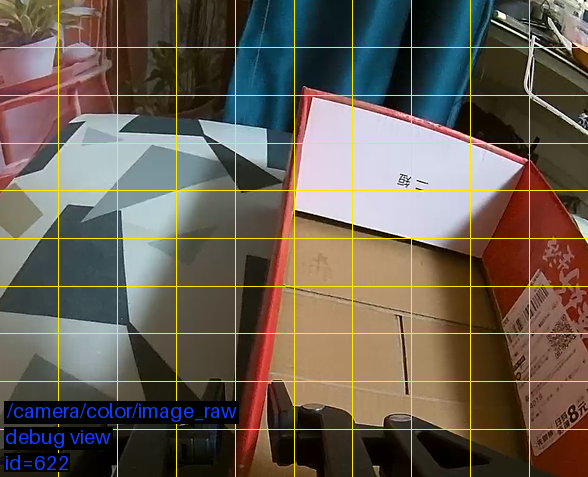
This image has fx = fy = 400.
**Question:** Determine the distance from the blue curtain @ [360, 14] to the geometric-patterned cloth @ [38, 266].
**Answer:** 40.9 cm or so.

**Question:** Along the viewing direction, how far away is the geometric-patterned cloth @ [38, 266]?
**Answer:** Estimated at 26.3 cm.

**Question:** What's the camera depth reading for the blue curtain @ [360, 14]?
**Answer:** About 39.8 cm from the camera.

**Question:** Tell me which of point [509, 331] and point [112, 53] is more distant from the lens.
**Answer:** Point [112, 53], it's more distant.

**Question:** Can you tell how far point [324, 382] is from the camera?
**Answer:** Approximately 23.0 cm.

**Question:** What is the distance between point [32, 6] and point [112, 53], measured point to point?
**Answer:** I get 26.5 cm.

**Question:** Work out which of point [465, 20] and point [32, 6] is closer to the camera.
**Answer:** It looks like point [465, 20] is nearer.

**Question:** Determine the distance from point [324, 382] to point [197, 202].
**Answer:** Roughly 20.6 cm in a straight line.

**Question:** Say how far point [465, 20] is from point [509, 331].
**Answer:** Just about 41.5 cm.

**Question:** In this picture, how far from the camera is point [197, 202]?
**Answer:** Roughly 35.9 cm.

